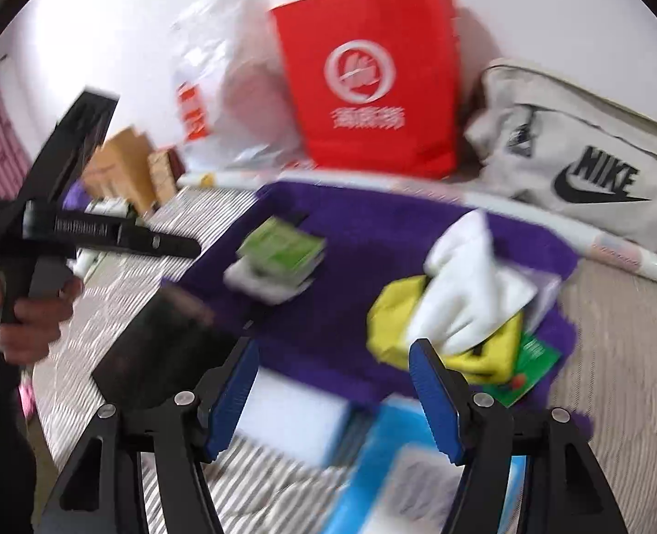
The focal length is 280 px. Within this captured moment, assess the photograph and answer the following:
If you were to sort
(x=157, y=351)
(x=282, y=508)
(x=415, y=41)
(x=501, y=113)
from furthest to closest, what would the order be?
(x=501, y=113) → (x=415, y=41) → (x=157, y=351) → (x=282, y=508)

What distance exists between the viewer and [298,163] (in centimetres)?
44.4

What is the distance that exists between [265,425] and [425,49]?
1.265 feet

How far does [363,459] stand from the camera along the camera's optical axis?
0.117 meters

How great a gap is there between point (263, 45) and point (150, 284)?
38.6 cm

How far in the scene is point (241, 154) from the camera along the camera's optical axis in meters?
0.414

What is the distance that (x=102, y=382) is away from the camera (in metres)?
0.163

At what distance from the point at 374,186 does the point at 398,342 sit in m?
0.192

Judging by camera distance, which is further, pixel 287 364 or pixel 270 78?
pixel 270 78

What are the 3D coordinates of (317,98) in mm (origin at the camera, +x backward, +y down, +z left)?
(-346, -235, 16)

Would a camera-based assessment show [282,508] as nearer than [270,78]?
Yes

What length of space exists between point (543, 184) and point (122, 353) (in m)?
0.446

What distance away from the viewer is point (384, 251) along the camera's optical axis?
0.286 meters

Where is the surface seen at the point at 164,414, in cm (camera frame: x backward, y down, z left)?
(-6.3, 4.2, 4.7)

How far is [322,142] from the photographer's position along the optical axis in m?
0.402

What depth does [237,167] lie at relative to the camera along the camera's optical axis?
1.409ft

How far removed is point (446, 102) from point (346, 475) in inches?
14.98

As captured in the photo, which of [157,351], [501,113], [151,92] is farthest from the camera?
[151,92]

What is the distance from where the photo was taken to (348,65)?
0.289m

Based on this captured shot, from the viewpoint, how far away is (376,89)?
29.9 centimetres

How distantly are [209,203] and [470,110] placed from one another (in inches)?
17.07

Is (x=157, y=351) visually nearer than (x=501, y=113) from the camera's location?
Yes

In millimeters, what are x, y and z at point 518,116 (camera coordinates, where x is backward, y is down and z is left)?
(-238, -174, -217)
